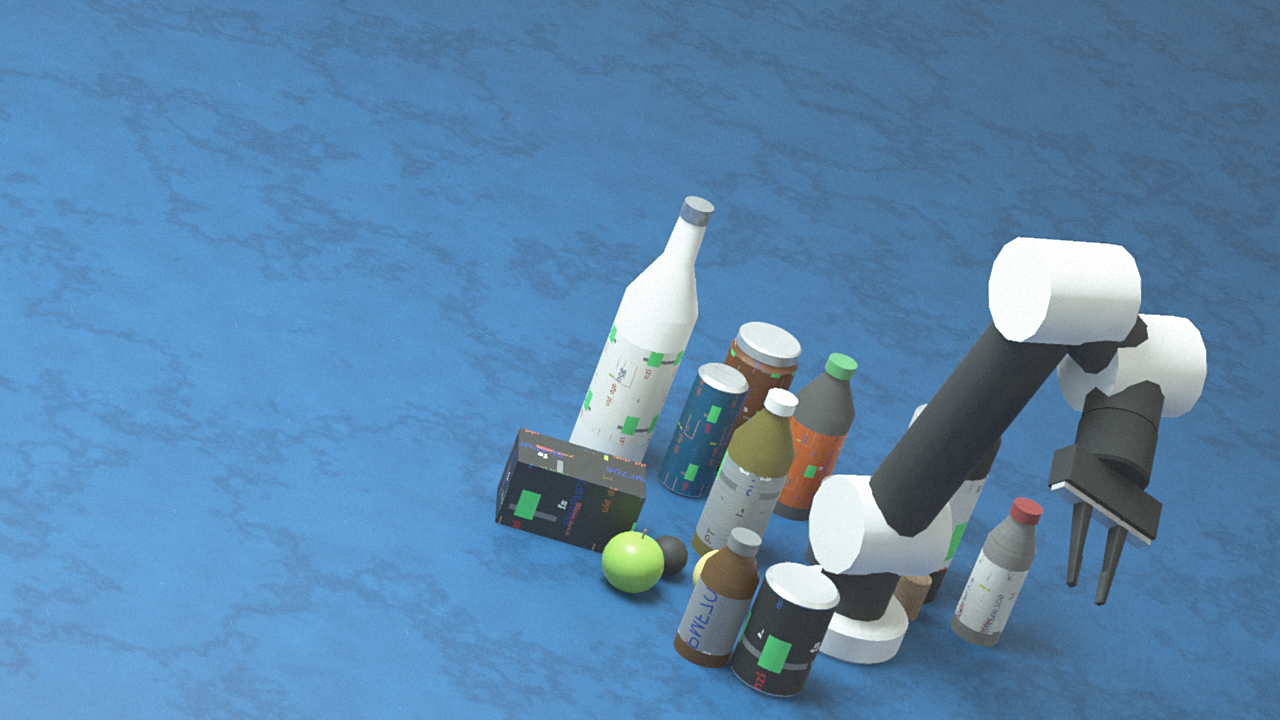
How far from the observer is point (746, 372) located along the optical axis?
14.945 feet

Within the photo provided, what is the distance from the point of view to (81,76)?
16.117 ft

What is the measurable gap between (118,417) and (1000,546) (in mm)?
874

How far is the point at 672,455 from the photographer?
14.841 feet

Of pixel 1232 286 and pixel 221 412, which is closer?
pixel 221 412

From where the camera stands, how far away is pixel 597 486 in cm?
434.6

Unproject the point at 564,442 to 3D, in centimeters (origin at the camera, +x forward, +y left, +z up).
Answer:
(439.4, 7.4, -8.1)

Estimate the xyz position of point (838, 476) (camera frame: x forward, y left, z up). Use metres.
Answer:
(4.326, -0.191, -0.112)

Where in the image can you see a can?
(703, 430)

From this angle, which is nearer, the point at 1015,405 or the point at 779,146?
the point at 1015,405

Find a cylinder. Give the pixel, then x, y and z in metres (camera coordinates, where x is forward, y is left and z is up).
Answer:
(912,593), at (4.450, -0.270, -0.232)

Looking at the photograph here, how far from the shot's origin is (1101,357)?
13.552 feet

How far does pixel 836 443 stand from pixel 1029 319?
0.499 metres

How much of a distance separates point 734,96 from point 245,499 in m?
1.377

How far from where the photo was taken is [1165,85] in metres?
5.957

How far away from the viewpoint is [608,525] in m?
4.366

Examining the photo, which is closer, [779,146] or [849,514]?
[849,514]

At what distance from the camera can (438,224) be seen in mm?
4887

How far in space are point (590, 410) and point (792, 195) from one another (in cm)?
82.5
